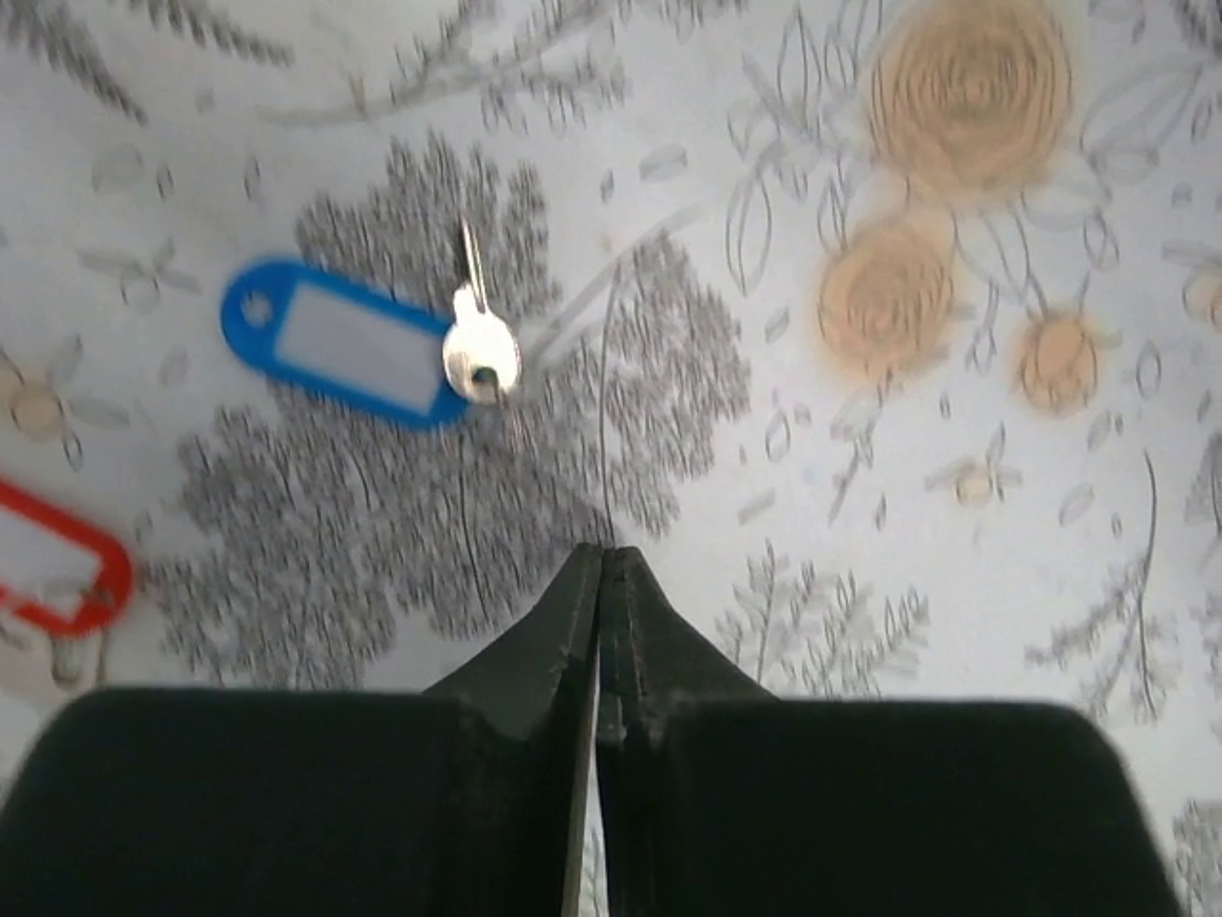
0.05 metres of clearance, enough for the blue key tag seen at 302,325? (yes/no)
Answer: Yes.
Give me the longest visible dimension of the blue key tag seen at 302,325. Report lengths in m. Leave out the unit.
Answer: 0.043
What distance separates the blue key tag seen at 302,325 from the red key tag seen at 65,574 (m)? Leave out the unit.
Answer: 0.069
the depth at the red key tag seen at 65,574 (m)? Leave out the unit.
Answer: 0.145
